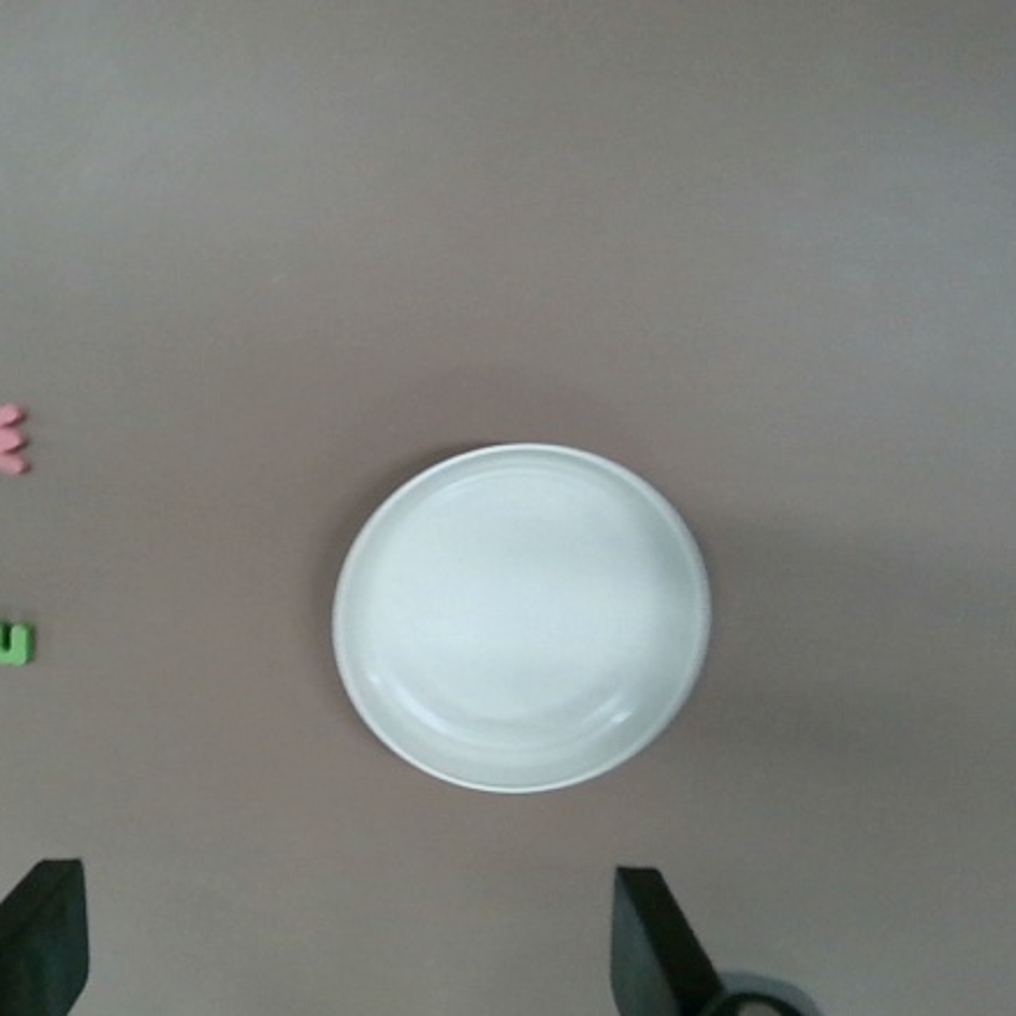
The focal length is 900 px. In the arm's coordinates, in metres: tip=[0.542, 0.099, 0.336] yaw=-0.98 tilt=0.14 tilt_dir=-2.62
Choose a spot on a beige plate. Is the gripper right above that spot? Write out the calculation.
Beige plate: at (518, 613)
Spot straight below the gripper: (394, 522)
Error right in the picture ≈ 0.067 m
Error up in the picture ≈ -0.055 m
Picture right, in the arm's axes = (cos(yaw), sin(yaw)) = (cos(-0.98), sin(-0.98)) = (0.557, -0.830)
Picture up, in the arm's axes = (-sin(yaw), cos(yaw)) = (0.830, 0.557)
Move = error right * picture right + error up * picture up = 0.067 * (0.557, -0.830) + (-0.055) * (0.830, 0.557) = (-0.008, -0.086) m
Target = tip + move = (0.542, 0.099) + (-0.008, -0.086) = (0.534, 0.013) m
Distance to move = sqrt((-0.008)^2 + (-0.086)^2) = 0.086 m
Lined up (within 0.02 m)? 0.086 >= 0.02, so no
